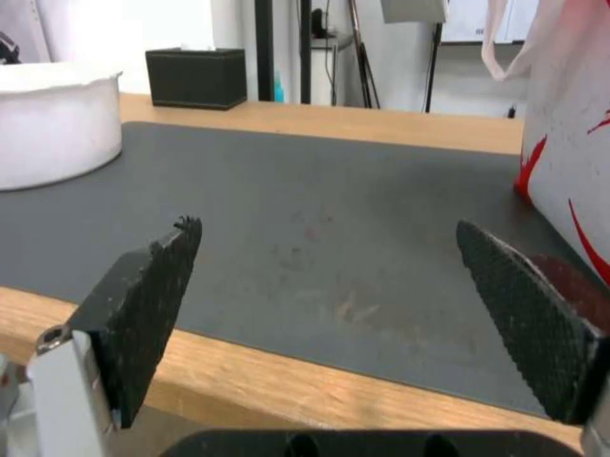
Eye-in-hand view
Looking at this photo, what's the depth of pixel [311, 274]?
~26.0 cm.

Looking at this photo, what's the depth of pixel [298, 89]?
~154.5 cm.

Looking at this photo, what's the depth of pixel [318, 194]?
~37.0 cm.

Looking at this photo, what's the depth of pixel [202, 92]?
~70.2 cm.

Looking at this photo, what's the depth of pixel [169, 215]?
~33.3 cm.

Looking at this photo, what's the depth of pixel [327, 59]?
~174.5 cm.

